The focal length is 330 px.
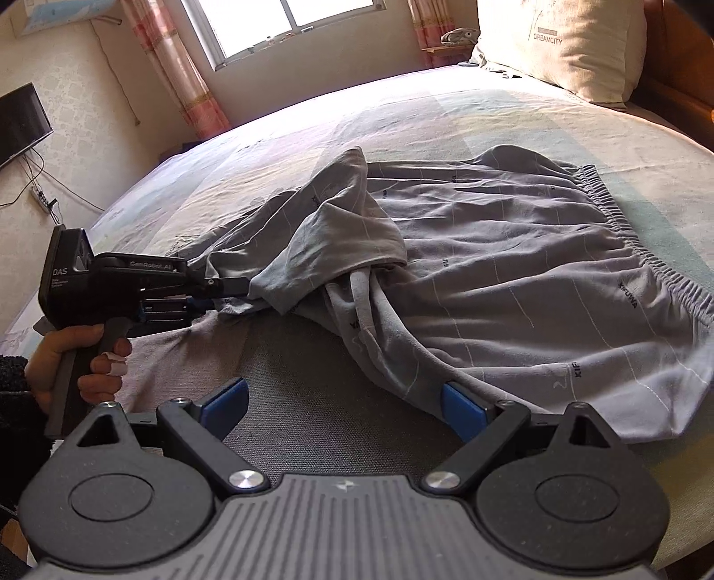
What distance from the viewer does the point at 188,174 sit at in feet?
2.986

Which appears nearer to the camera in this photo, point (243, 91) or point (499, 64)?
point (499, 64)

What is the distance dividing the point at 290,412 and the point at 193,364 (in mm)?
122

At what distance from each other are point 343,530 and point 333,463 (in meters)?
0.144

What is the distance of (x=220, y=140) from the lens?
51.63 inches

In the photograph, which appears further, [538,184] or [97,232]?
[97,232]

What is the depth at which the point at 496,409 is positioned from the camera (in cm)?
9.1

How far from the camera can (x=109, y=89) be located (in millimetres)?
1683

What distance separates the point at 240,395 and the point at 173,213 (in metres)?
0.670

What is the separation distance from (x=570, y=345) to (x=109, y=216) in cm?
146.4

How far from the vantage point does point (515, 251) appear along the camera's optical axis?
0.218m

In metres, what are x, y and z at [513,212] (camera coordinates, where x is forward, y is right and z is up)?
(0.262, 0.151, 0.085)

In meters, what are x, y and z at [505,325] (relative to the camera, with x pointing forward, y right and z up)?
(0.198, 0.104, -0.012)

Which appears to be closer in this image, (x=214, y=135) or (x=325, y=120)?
(x=325, y=120)

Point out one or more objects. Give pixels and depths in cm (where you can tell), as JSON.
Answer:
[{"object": "bed", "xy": [446, 116], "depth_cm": 53.3}, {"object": "wall television", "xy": [20, 120]}, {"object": "window", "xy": [276, 22]}]

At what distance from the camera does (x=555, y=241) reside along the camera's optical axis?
207 mm

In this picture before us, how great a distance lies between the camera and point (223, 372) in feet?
0.848

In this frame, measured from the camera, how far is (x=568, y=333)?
0.176 meters
